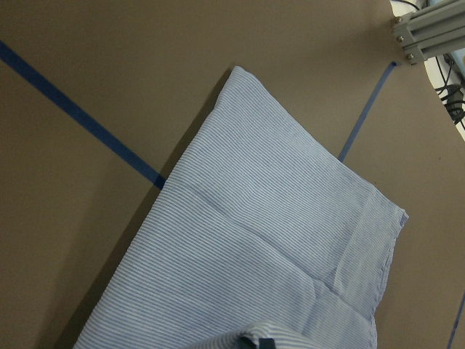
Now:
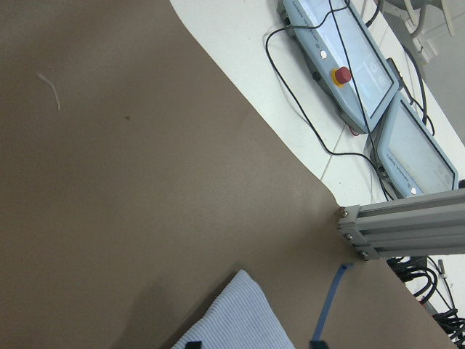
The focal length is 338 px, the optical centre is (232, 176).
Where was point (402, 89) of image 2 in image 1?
out of view
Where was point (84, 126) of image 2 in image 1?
out of view
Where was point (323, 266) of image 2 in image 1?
[377, 58]
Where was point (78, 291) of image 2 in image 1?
[219, 15]
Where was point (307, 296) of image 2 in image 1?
[363, 75]
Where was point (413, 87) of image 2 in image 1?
out of view
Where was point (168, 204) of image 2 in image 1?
out of view
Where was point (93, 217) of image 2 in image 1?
out of view
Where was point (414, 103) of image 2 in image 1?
out of view
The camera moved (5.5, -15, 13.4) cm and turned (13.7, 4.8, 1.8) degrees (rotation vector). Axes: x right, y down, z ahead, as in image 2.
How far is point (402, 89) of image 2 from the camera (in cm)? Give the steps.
Match in image 1: out of view, so can't triangulate
Estimated depth: about 82.8 cm
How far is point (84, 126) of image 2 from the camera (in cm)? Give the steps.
Match in image 1: out of view, so can't triangulate
Estimated depth: about 24.9 cm
